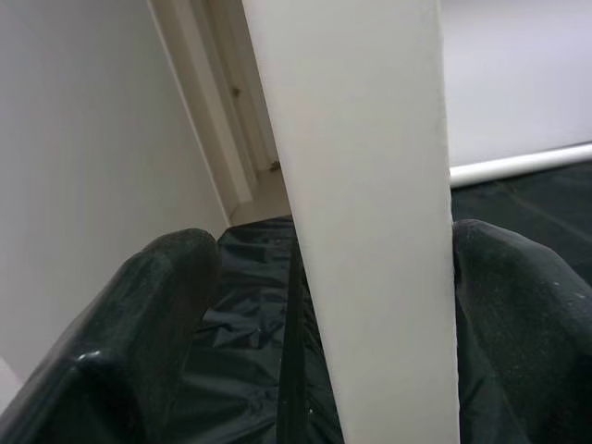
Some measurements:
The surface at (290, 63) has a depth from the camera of 7.6 cm.
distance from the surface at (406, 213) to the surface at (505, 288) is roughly 2.5 cm
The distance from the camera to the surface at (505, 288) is 7.1 cm.
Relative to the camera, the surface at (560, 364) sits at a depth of 5.9 cm.
